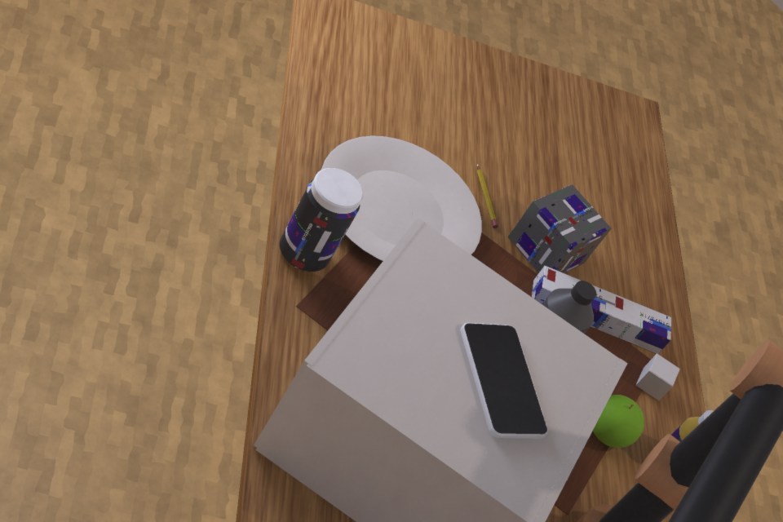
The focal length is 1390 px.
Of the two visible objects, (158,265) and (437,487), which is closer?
(437,487)

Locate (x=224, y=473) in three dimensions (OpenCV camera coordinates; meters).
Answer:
(-0.323, 0.411, 2.683)

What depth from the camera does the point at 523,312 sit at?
5.419ft

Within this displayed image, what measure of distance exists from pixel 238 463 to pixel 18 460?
42.3 centimetres

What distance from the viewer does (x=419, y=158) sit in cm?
200.0

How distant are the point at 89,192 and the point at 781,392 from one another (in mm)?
1933

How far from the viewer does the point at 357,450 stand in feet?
4.99

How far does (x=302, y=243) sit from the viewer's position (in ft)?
5.78

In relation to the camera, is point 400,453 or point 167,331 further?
point 167,331

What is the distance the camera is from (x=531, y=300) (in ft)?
5.48

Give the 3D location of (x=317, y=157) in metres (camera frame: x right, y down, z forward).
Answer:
(-0.103, -0.146, 1.944)

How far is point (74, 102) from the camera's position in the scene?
313.4 cm

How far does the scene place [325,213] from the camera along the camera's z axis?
5.630 ft

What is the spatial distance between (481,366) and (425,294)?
0.11 m

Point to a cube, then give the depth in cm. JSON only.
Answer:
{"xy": [657, 377], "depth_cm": 187.8}

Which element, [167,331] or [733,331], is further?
[733,331]

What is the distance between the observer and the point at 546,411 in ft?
5.14

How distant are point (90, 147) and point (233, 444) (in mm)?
785

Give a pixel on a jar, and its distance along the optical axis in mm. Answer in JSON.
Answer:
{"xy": [321, 219], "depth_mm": 1723}
